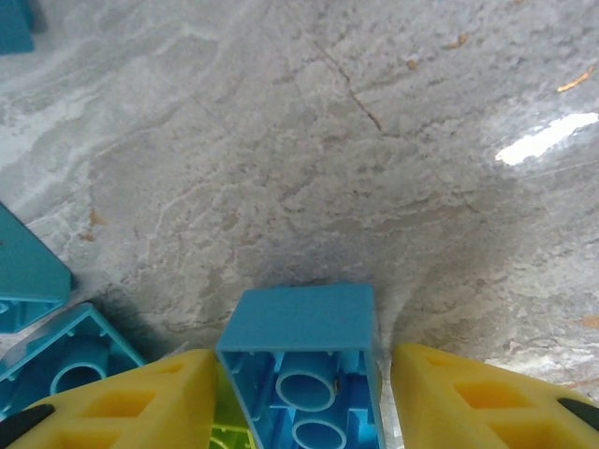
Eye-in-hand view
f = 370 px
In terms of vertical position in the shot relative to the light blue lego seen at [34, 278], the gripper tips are further down.
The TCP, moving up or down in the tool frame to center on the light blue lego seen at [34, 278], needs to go 0.7 in up.
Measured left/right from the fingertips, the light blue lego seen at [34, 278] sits 2.9 in left.
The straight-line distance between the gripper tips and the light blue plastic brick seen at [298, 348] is 1.1 in.
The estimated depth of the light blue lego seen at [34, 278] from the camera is 3.9 in.
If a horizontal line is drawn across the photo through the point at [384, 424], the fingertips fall above it.
